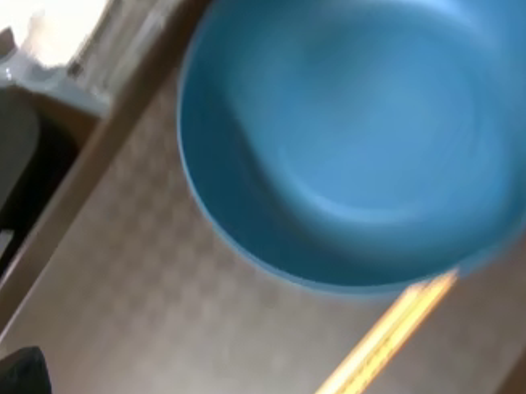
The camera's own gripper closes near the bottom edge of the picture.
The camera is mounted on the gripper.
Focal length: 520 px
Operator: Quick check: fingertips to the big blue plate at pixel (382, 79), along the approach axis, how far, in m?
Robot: Roughly 0.235 metres.
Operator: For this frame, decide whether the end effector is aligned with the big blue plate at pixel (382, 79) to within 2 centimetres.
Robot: Nope.
